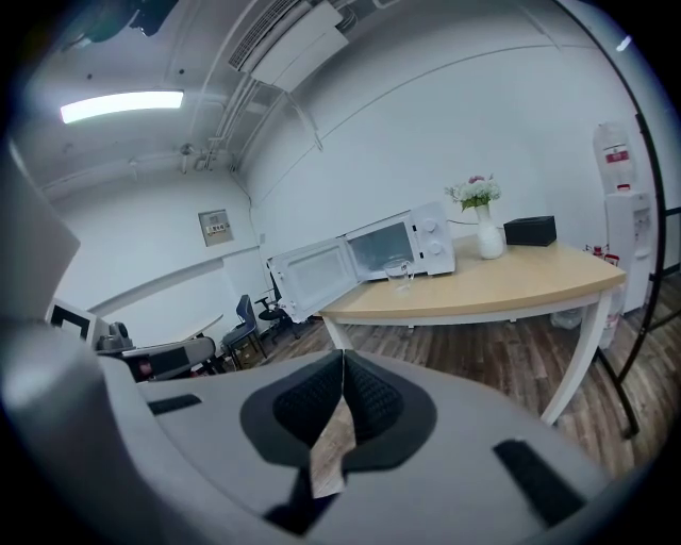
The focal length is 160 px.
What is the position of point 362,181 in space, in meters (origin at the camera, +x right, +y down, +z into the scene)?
(0.177, -0.852, 1.384)

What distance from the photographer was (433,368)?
0.947 m

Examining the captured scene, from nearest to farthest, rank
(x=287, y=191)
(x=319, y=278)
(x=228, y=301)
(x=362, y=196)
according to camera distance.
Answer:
1. (x=319, y=278)
2. (x=362, y=196)
3. (x=287, y=191)
4. (x=228, y=301)

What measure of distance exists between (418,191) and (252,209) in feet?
8.885

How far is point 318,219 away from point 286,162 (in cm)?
97.2

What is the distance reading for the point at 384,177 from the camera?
1.259 metres

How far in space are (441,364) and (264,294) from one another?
2.677 metres

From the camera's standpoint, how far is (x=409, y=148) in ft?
3.492

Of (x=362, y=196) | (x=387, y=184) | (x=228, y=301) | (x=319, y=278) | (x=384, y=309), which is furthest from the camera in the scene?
(x=228, y=301)

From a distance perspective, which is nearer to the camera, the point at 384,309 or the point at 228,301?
the point at 384,309

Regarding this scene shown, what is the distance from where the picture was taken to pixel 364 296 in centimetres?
61.9

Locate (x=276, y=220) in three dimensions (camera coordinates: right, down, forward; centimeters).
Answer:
(-102.4, -78.5, 228.3)

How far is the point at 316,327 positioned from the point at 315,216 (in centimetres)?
152.2

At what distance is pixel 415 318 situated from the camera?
0.420m

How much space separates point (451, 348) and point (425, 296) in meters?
0.988

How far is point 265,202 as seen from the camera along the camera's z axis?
2.319 metres

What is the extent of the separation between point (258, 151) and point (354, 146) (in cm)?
187.1

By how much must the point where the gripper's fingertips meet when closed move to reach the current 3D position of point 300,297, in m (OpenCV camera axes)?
(-0.145, 0.036, 0.449)

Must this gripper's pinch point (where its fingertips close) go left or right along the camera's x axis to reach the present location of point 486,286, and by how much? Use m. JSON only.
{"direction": "right", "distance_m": 0.385}

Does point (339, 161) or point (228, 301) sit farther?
point (228, 301)

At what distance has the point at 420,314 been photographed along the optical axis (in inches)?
15.51

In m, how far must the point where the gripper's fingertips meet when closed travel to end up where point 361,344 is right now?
1.599

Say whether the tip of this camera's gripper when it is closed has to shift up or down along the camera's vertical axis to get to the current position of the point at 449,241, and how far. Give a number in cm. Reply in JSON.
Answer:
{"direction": "up", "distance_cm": 15.5}

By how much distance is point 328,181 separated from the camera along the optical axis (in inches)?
62.43

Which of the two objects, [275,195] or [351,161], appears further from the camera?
[275,195]

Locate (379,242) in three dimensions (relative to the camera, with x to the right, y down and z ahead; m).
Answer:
(0.212, -0.179, 0.928)

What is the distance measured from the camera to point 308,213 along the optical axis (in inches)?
74.03
